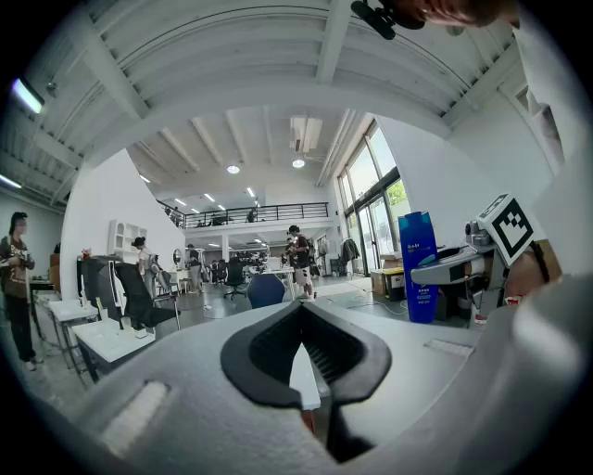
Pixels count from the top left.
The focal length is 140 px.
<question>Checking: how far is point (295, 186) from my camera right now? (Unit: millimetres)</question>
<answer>6810</answer>
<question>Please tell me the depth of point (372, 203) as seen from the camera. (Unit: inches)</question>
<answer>156.3</answer>
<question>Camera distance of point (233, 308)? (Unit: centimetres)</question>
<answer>255.7</answer>
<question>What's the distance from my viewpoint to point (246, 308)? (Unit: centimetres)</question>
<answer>257.2</answer>
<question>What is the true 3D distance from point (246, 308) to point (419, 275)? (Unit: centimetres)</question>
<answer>305.6</answer>
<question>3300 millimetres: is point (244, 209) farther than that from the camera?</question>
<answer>Yep</answer>
